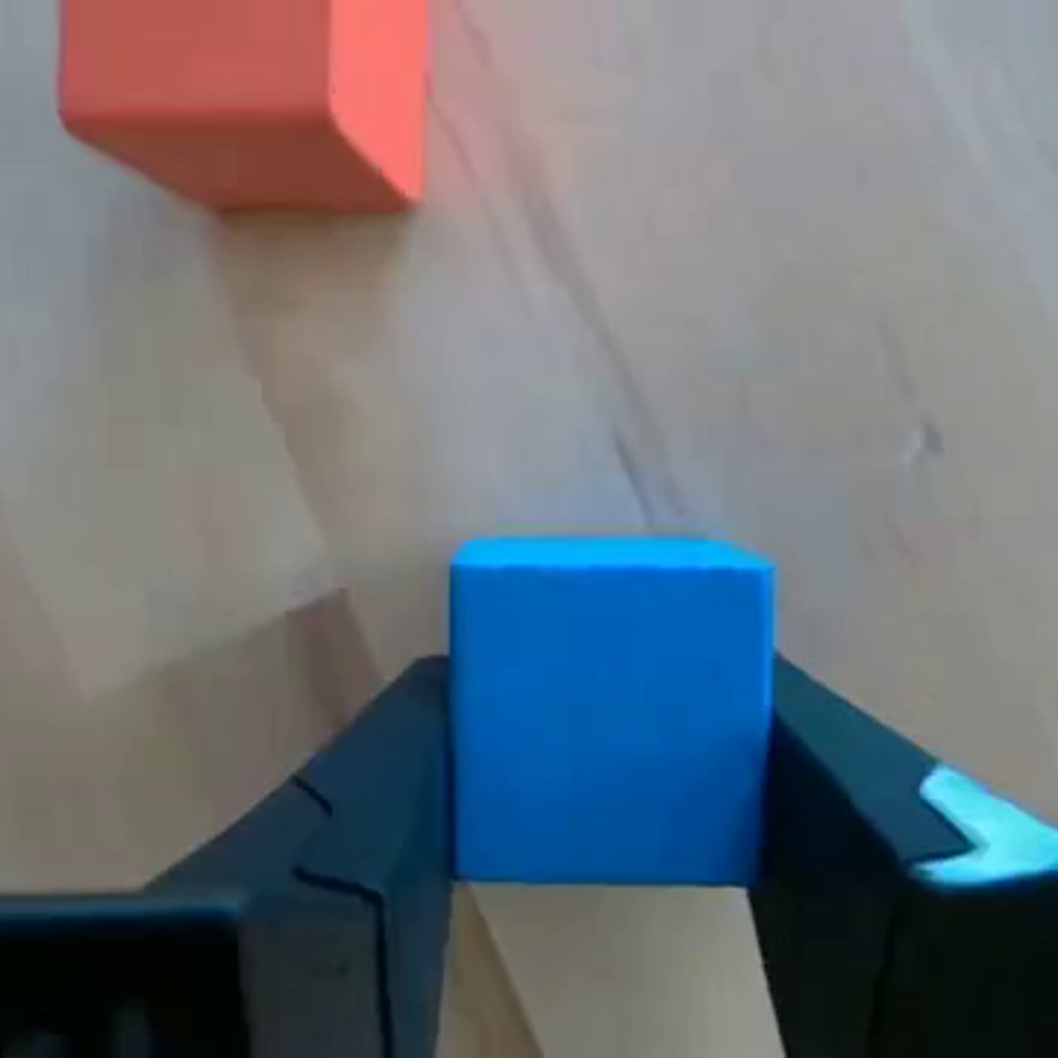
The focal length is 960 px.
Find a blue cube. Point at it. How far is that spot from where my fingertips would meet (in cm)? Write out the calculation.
Where the fingertips would meet: pixel (581, 696), depth ≈ 10.9 cm
Blue cube: pixel (612, 630), depth ≈ 8.6 cm
Ahead = object depth - fingertip depth = 8.6 - 10.9 = -2.3 cm
Right of the fingertips ≈ 0.1 cm
Down from the fingertips ≈ -1.0 cm
Distance = √(ahead² + right² + down²) = √((-2.3)² + 0.1² + (-1.0)²) = 2.5 cm
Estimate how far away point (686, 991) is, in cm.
11.5
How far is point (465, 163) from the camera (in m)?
0.116
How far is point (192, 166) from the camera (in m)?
0.108
